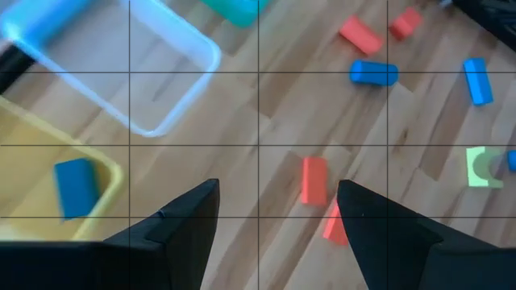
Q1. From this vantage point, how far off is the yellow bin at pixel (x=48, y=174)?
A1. The camera sees the yellow bin at pixel (x=48, y=174) at a depth of 29.3 centimetres.

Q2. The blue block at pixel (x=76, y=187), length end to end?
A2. Measured end to end, the blue block at pixel (x=76, y=187) is approximately 6.0 centimetres.

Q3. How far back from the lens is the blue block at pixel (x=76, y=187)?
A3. The blue block at pixel (x=76, y=187) sits 27.1 centimetres from the camera.

